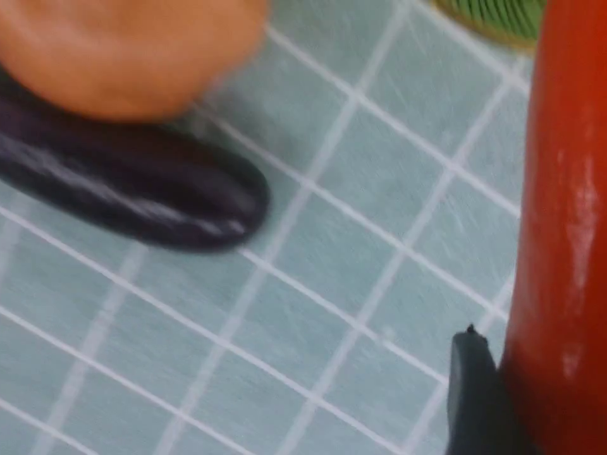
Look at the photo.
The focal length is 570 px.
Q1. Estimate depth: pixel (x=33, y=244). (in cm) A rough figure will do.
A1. I'd estimate 26 cm.

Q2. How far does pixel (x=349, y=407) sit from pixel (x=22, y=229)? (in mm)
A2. It comes to 165 mm.

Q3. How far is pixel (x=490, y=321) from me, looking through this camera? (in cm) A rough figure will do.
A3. 26 cm from the camera.

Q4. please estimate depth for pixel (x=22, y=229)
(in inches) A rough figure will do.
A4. Estimated at 10 in.

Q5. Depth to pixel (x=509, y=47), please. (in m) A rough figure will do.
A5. Pixel (x=509, y=47) sits about 0.22 m away.

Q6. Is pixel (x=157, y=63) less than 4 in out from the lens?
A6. no

